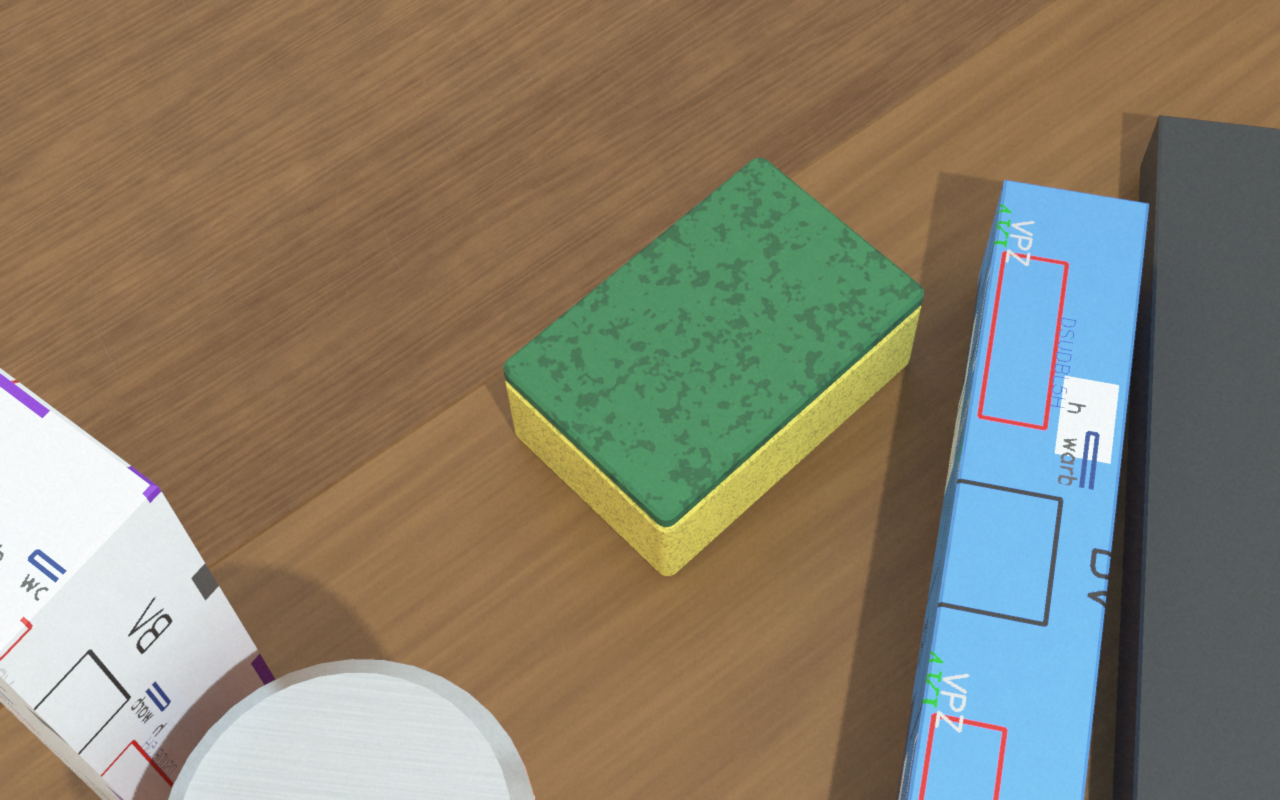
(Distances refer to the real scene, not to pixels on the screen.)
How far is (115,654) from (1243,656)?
0.842ft

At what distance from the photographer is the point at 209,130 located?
1.54 m

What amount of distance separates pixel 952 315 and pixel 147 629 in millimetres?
258

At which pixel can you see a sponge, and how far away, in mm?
(712, 362), 447 mm

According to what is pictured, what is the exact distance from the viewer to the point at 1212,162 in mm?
486

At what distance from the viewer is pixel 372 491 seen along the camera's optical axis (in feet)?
1.56

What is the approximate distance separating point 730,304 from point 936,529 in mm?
79

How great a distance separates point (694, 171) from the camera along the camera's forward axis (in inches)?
59.19

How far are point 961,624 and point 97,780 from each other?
18.7 centimetres

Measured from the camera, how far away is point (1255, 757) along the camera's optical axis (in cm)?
40.9

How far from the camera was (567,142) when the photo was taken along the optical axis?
59.87 inches

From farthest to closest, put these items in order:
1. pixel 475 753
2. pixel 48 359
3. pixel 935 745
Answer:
1. pixel 48 359
2. pixel 935 745
3. pixel 475 753

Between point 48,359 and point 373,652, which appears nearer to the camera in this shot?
point 373,652

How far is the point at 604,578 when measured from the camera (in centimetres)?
46.1

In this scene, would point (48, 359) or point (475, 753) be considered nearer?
point (475, 753)

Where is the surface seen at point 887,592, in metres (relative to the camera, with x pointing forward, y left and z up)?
(0.457, -0.063, -0.049)

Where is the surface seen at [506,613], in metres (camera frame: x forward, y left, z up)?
(0.457, 0.034, -0.054)

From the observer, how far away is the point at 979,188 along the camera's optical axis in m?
0.52
